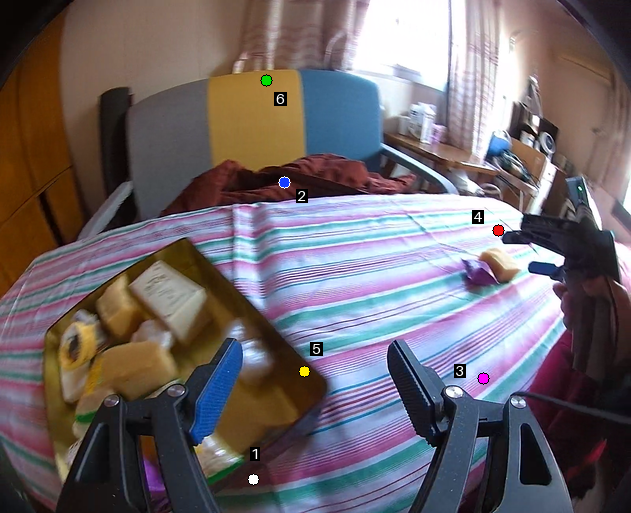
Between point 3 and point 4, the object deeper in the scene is point 4.
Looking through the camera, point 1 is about 0.143 m away.
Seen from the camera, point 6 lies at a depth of 0.723 m.
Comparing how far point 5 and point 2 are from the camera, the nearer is point 5.
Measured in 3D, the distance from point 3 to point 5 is 0.207 m.
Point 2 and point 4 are 0.566 m apart.
